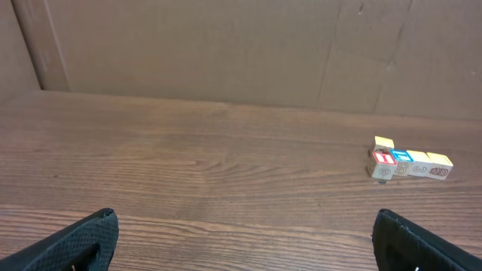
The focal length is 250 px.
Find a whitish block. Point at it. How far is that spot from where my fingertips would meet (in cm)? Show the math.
Where the fingertips would meet: pixel (240, 222), depth ≈ 9.5 cm
Whitish block: pixel (442, 165), depth ≈ 38.6 cm
Forward = object depth − fingertip depth = 38.6 − 9.5 = 29.1 cm
Right of the fingertips ≈ 32.0 cm
Down from the fingertips ≈ 1.4 cm
Distance = √(forward² + right² + down²) = √(29.1² + 32.0² + 1.4²) = 43.3 cm
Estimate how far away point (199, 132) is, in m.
0.482
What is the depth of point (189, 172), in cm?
37.8
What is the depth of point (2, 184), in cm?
32.9
